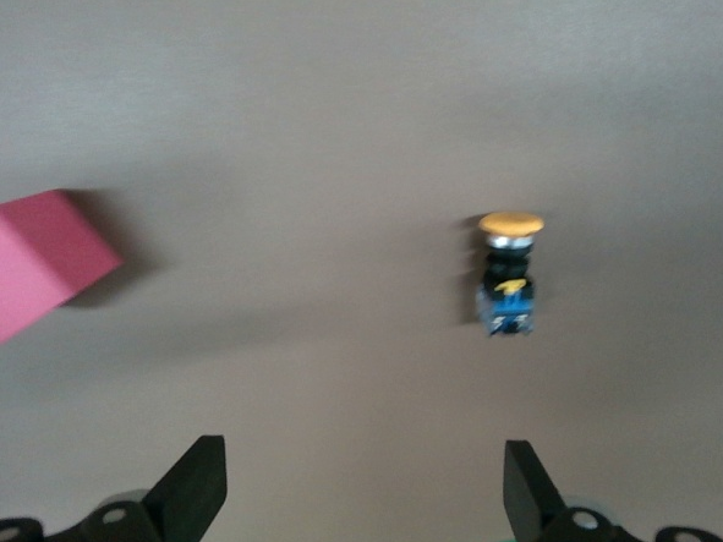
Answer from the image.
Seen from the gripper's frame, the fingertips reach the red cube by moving 0.180 m left, 0.062 m up and 0.095 m forward.
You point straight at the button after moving 0.082 m right and 0.059 m up.
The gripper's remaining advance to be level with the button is 0.145 m.
